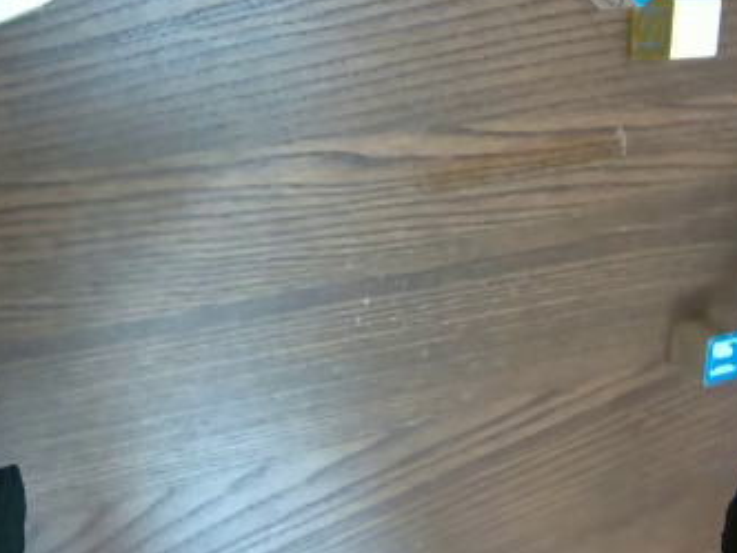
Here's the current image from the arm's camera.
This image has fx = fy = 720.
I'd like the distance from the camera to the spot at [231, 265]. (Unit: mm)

339

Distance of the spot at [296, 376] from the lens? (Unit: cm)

37.0

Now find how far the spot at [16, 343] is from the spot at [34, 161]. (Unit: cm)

8.1

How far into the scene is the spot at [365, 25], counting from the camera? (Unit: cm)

32.9

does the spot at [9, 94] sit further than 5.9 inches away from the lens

Yes.

